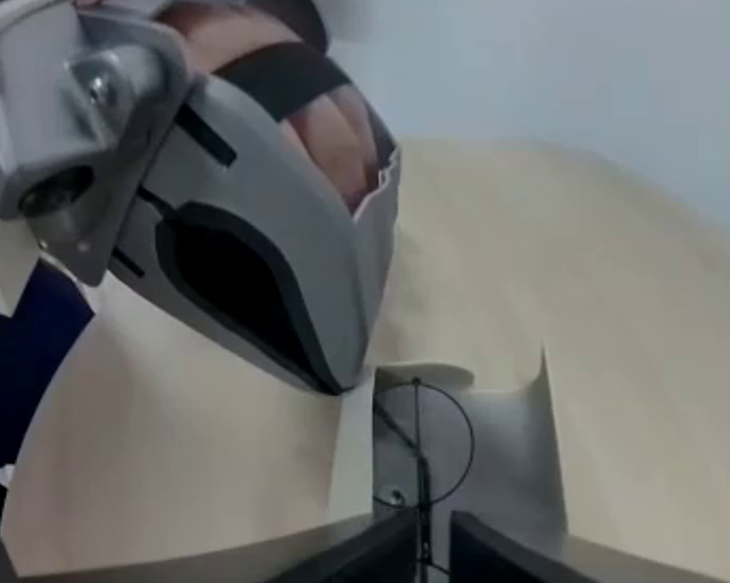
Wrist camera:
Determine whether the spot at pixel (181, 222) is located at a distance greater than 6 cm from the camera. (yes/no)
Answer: Yes
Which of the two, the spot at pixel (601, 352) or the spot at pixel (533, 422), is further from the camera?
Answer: spot at pixel (601, 352)
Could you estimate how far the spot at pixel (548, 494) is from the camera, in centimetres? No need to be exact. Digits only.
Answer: 12
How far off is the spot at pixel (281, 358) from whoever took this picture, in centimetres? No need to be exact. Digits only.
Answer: 13
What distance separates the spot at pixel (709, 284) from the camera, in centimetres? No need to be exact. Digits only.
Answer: 22
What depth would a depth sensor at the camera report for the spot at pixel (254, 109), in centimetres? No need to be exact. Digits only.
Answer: 8
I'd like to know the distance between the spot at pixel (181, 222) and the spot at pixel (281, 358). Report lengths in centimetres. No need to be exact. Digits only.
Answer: 6
